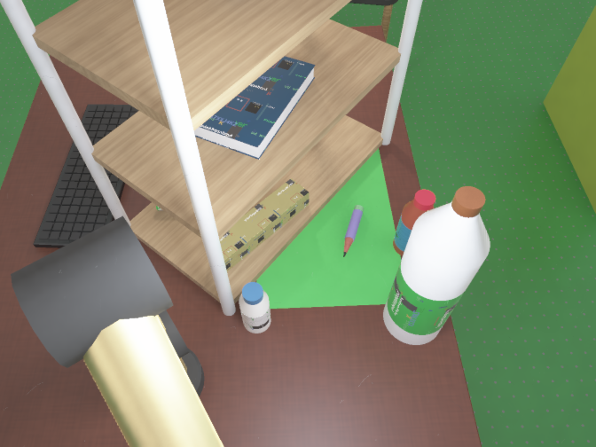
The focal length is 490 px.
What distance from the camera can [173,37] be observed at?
52.9 cm

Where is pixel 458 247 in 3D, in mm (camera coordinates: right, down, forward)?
(175, 26, 556)

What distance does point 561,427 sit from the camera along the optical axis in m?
1.37

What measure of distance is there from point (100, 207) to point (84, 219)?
0.122 ft

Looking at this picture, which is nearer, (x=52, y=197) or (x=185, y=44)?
(x=185, y=44)

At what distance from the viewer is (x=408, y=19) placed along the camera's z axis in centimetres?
76.6

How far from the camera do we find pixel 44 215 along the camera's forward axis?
877 mm

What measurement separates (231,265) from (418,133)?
4.483ft

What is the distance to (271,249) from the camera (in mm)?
837

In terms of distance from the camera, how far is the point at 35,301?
0.28 m

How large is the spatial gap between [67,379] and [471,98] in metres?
1.88

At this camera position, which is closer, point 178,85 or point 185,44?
point 178,85

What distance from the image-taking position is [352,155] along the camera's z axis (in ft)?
3.13

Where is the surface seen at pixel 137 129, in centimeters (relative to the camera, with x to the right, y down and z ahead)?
(-24.0, -14.0, 72.3)

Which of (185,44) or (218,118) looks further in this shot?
(218,118)

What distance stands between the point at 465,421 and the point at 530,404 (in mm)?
837

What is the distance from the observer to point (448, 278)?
23.11 inches
